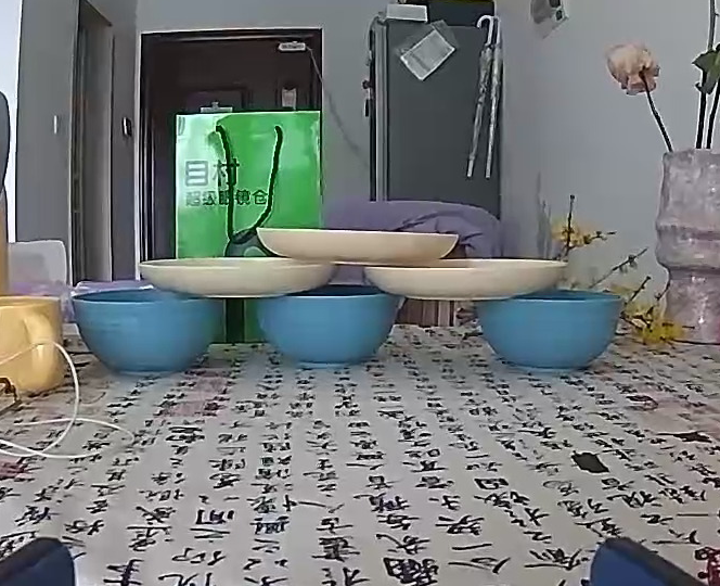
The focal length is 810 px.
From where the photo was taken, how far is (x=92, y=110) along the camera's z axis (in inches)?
166.39

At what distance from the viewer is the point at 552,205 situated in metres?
2.736

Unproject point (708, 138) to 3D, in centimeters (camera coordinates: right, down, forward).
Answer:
(41.6, -18.9, 89.5)

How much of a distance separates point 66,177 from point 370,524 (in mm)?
3578

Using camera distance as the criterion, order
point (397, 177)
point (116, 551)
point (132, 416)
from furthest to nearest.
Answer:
point (397, 177)
point (132, 416)
point (116, 551)

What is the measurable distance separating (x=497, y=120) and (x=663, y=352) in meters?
2.700

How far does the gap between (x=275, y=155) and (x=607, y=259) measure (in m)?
1.531

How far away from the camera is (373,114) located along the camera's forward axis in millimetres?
3524

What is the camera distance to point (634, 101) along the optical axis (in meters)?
2.003

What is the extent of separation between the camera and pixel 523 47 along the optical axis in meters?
3.024

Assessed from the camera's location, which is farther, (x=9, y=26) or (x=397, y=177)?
(x=397, y=177)

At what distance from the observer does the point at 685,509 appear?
1.203 feet

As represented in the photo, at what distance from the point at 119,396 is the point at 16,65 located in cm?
266.5

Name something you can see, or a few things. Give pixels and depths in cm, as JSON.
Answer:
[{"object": "bench", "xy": [344, 492], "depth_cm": 40.5}]

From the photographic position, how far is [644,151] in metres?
1.960

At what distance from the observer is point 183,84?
5010mm

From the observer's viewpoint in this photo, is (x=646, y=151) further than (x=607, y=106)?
No

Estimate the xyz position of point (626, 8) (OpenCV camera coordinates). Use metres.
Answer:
(0.714, -0.770, 2.004)
